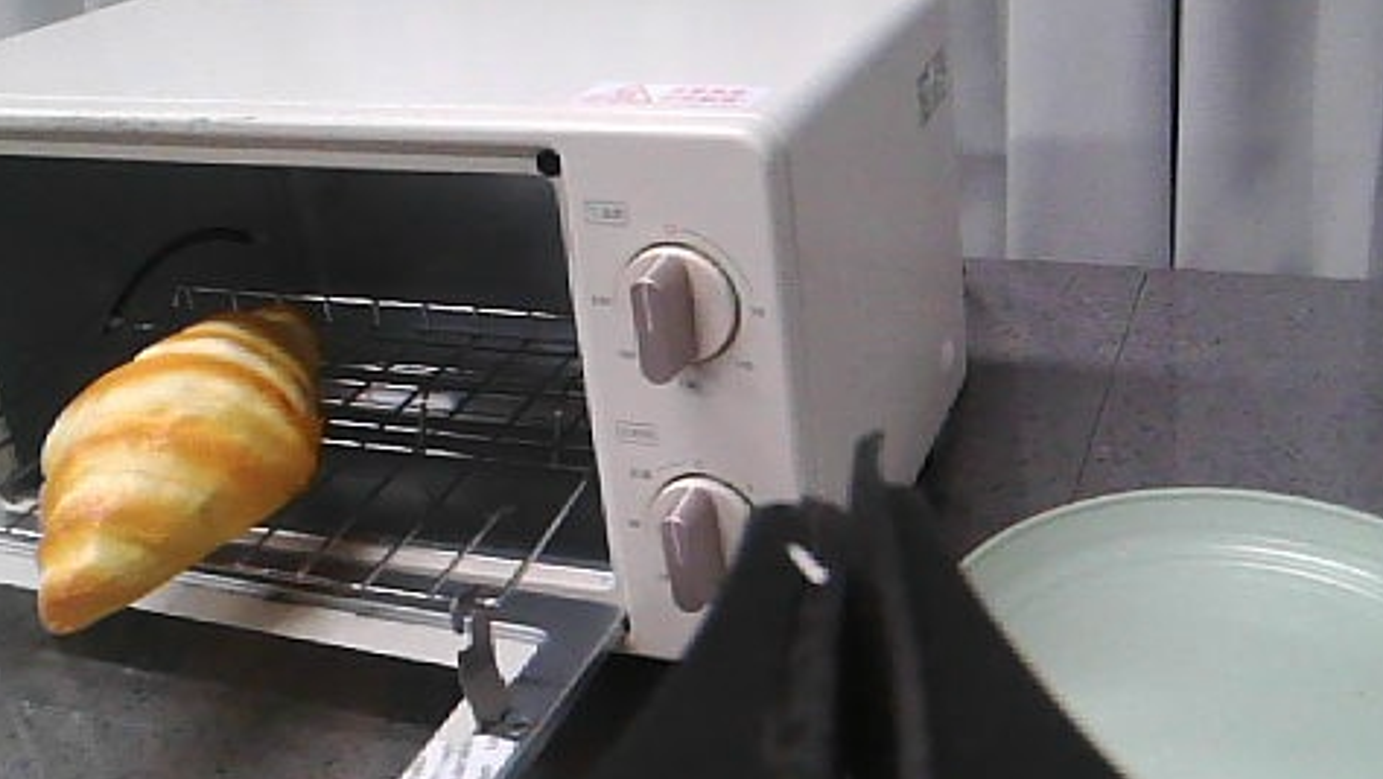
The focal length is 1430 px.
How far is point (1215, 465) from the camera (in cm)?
58.7
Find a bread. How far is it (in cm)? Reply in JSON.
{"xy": [196, 436], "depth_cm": 43.4}
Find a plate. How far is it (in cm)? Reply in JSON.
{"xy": [1352, 707], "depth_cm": 44.2}
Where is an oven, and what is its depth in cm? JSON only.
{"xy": [611, 234], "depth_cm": 39.9}
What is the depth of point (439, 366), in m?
0.637
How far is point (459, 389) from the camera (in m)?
0.620
